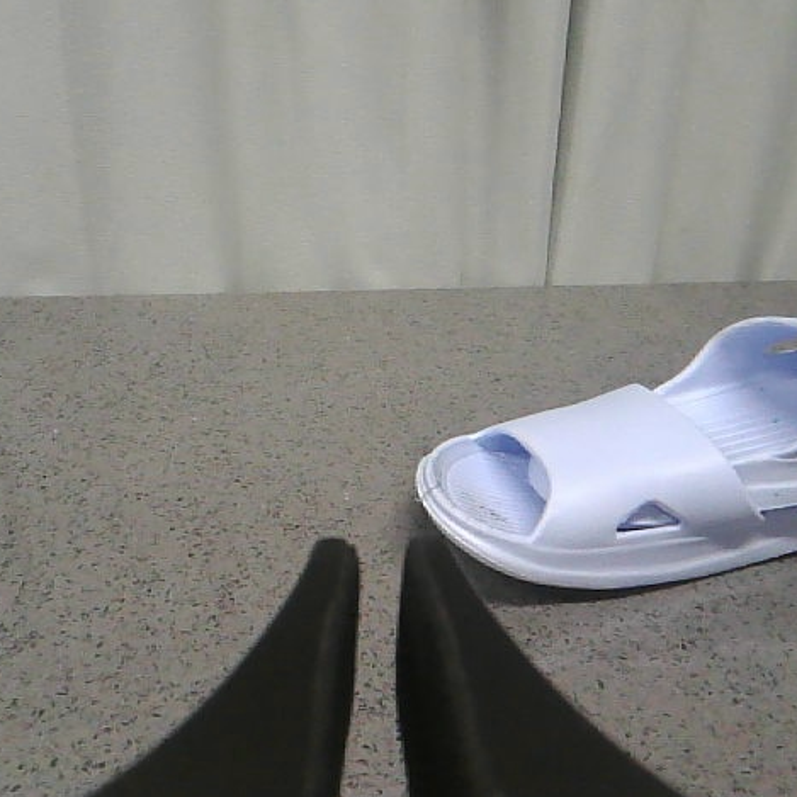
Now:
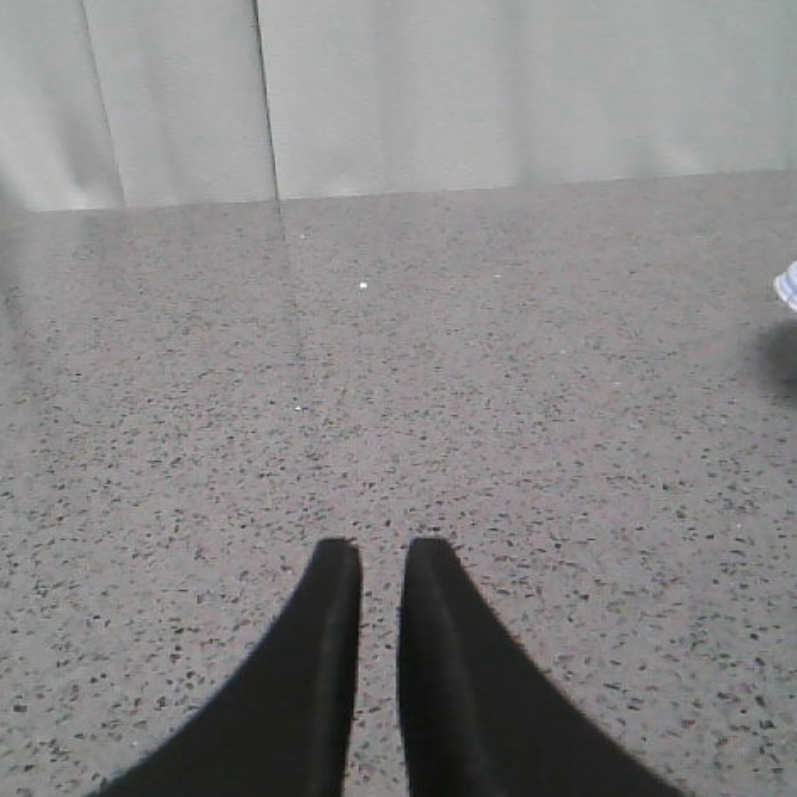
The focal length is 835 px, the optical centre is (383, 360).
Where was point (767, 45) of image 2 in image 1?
[441, 185]
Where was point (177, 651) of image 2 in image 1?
out of view
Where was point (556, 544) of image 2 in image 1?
hidden
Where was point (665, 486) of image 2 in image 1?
hidden
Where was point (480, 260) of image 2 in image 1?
[179, 397]
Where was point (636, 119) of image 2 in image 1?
[333, 239]
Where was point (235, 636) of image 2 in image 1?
out of view
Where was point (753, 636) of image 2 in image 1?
out of view
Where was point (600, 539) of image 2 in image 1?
hidden
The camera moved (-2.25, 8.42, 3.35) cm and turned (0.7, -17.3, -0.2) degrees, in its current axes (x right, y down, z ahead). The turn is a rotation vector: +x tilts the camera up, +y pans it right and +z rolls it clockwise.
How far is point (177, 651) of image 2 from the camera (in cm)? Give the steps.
Same point in image 1: out of view, so can't triangulate
Depth ≈ 21.9 cm
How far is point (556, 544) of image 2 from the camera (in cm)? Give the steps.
Same point in image 1: hidden, so can't triangulate
Depth ≈ 24.6 cm
